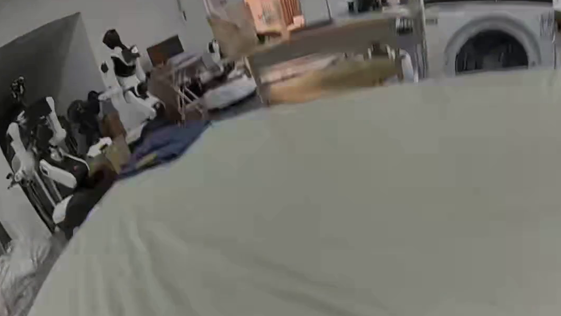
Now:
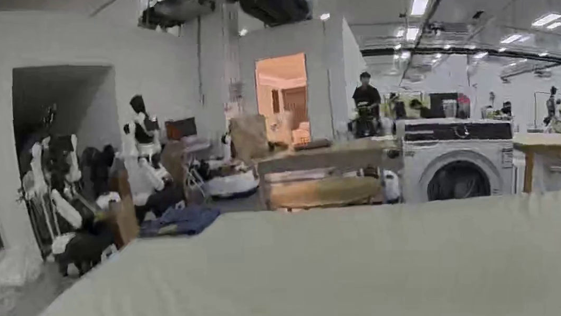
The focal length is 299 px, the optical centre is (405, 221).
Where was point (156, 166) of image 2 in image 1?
[144, 96]
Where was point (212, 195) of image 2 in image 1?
[209, 109]
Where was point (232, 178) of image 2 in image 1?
[227, 87]
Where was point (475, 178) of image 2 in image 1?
[504, 50]
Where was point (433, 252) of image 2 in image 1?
[497, 138]
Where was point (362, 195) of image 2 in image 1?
[374, 78]
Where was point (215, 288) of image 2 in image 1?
[200, 230]
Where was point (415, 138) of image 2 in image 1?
[437, 2]
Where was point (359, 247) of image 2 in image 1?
[392, 138]
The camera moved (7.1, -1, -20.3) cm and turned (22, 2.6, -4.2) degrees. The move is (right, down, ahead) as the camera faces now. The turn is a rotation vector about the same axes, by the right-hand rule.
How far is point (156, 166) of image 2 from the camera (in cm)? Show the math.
In image 1: (144, 96)
Lens distortion: too large to triangulate
Depth: about 276.6 cm
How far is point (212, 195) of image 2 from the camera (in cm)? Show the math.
In image 1: (209, 109)
Lens distortion: too large to triangulate
Depth: about 350.6 cm
